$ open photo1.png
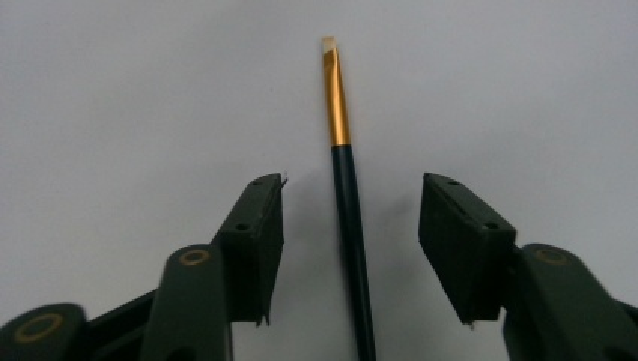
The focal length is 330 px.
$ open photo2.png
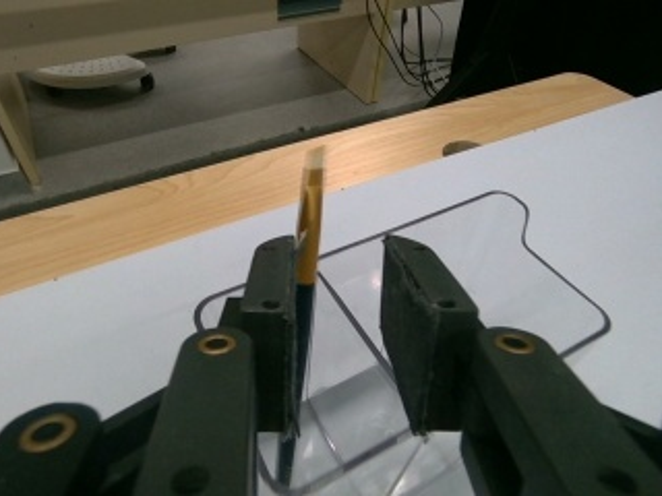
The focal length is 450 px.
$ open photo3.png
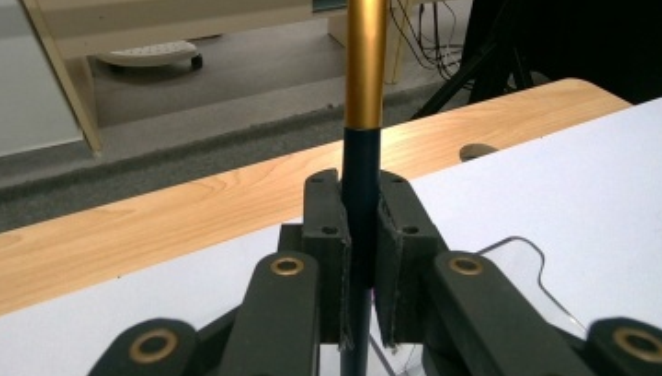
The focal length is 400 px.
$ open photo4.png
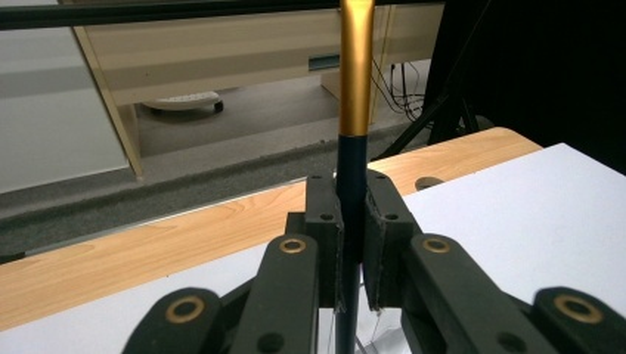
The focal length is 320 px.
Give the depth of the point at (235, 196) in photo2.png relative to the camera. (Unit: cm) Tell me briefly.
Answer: 35.1 centimetres, roughly.
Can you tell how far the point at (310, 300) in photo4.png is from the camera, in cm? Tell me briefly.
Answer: Its depth is about 5.5 centimetres.
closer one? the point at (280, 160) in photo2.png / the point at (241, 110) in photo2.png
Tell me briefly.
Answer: The point at (280, 160) in photo2.png is closest.
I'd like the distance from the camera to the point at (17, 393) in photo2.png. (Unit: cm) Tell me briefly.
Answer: 20.5 centimetres, roughly.
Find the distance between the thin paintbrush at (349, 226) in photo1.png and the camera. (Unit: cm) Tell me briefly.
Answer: It's about 11.9 centimetres away.
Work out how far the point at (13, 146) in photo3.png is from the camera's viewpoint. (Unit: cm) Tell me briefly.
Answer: Somewhere near 111.5 centimetres.
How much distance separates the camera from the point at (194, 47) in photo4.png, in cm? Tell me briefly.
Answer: 116.3 centimetres, roughly.
